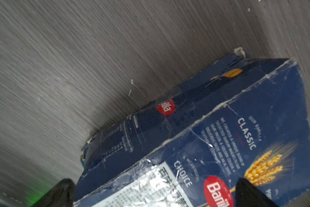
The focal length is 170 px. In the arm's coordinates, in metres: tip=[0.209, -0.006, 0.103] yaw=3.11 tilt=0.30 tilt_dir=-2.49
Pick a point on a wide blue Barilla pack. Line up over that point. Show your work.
Wide blue Barilla pack: pixel (204, 144)
Going straight down, the gripper lands at: (143, 162)
Gap right in the image ≈ 0.046 m
Gap up in the image ≈ 0.008 m
Image right, in the arm's axes = (cos(yaw), sin(yaw)) = (cos(3.11), sin(3.11)) = (-1.000, 0.032)
Image up, in the arm's axes = (-sin(yaw), cos(yaw)) = (-0.032, -1.000)
Move = gap right * image right + gap up * image up = 0.046 * (-1.000, 0.032) + 0.008 * (-0.032, -1.000) = (-0.046, -0.007) m
Goal = tip + move = (0.209, -0.006) + (-0.046, -0.007) = (0.163, -0.013) m
Distance to move = sqrt((-0.046)^2 + (-0.007)^2) = 0.047 m
Lined up to begin with (within 0.02 m)? 0.047 >= 0.02, so no
